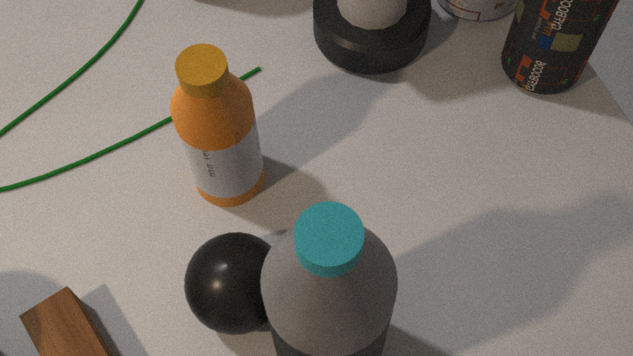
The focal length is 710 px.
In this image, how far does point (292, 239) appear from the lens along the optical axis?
0.333 metres

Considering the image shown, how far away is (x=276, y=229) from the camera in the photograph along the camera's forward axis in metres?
0.503

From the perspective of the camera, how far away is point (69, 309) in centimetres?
44.9

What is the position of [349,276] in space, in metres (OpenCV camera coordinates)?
(0.015, 0.044, 0.312)

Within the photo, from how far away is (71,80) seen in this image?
0.565 m

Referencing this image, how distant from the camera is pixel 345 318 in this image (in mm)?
323

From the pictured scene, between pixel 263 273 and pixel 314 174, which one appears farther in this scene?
pixel 314 174

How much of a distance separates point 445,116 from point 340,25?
0.107m

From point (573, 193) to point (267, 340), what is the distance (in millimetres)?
244

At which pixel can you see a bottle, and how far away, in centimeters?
(217, 127), 42.6 centimeters

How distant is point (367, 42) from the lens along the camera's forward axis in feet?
1.765

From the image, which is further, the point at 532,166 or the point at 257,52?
the point at 257,52

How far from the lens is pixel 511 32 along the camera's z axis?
1.748ft

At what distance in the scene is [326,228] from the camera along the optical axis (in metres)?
0.299

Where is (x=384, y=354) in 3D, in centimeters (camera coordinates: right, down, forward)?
(4.4, 11.5, 46.0)

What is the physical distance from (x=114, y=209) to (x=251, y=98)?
14.6cm

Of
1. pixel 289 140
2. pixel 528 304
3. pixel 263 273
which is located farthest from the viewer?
pixel 289 140

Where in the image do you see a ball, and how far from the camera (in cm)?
(227,283), 41.8 cm

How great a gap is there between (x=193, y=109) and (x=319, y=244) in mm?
159
